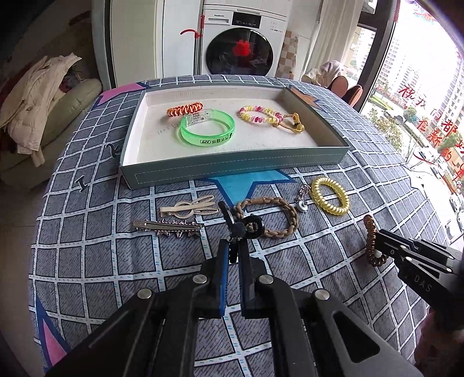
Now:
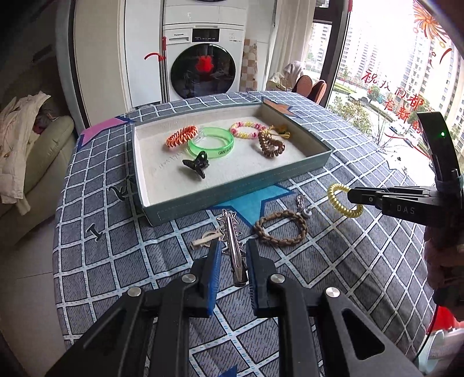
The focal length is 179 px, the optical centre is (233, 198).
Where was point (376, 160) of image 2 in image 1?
[399, 173]
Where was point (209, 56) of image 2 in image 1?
[248, 42]
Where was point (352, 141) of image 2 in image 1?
[377, 147]
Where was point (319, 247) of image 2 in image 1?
[306, 250]
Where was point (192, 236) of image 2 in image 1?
[165, 203]
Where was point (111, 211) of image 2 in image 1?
[101, 167]
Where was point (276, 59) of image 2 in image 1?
[316, 56]
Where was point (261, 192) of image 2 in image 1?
[257, 173]
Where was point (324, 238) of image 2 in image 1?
[315, 241]
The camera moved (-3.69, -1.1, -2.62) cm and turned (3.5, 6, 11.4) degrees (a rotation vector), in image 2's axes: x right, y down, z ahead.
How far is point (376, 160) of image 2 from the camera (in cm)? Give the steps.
Match in image 1: (399, 173)
Lens distortion: too large to triangulate
Estimated depth: about 34.1 cm
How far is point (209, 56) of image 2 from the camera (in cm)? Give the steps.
Match in image 1: (248, 42)
Lens distortion: too large to triangulate
Estimated depth: about 97.6 cm
